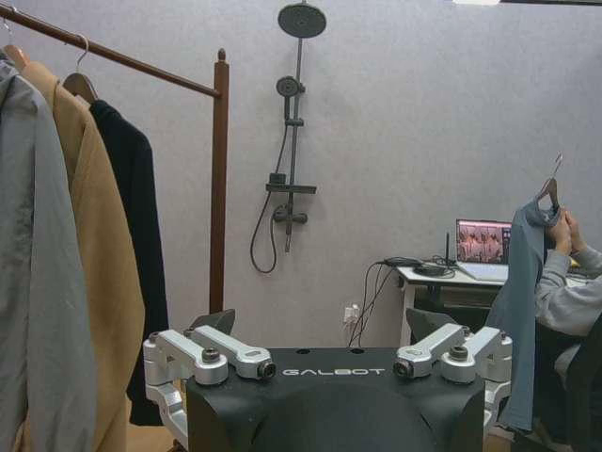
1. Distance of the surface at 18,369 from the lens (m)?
0.62 m, roughly.
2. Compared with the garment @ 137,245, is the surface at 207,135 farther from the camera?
Yep.
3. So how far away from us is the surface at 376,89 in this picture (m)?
2.08 m.
